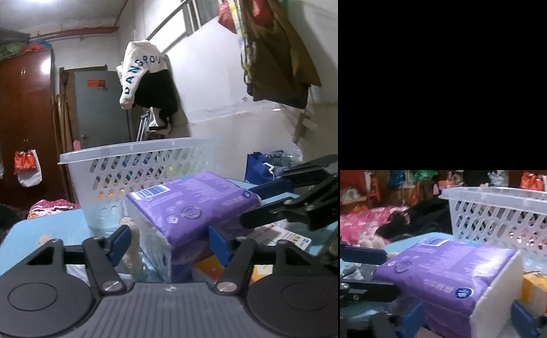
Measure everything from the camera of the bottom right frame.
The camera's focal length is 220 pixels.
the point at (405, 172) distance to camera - 326.2 centimeters
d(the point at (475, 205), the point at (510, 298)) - 16.3 centimeters
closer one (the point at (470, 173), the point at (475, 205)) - The point at (475, 205)
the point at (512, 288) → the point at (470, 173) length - 326.5 centimeters
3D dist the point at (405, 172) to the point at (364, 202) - 77.2 centimeters
